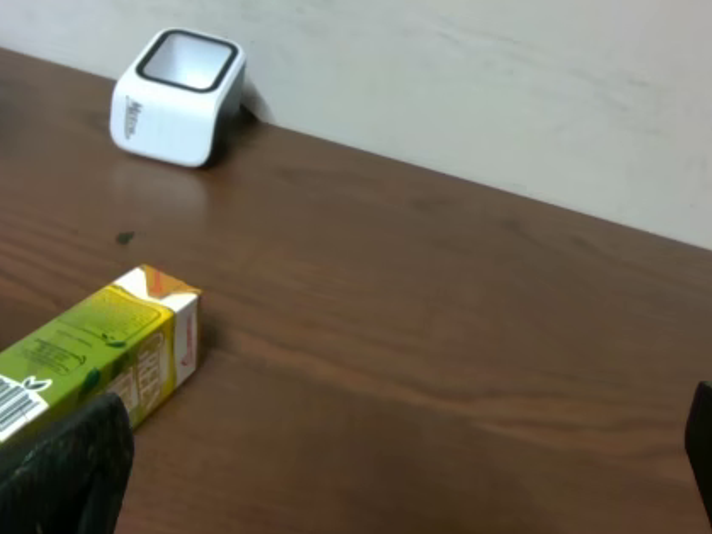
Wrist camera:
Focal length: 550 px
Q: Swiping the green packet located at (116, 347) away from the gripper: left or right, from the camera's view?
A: left
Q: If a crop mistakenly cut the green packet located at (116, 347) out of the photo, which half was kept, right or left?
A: right
